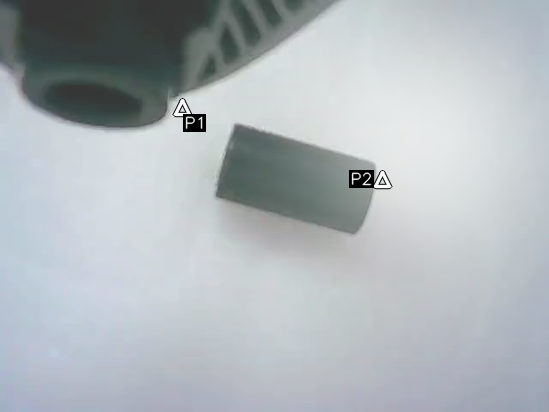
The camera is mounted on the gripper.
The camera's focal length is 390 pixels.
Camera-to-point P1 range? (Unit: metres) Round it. approximately 0.21 metres
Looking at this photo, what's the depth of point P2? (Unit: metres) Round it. approximately 0.22 metres
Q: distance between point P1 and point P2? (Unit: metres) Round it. approximately 0.12 metres
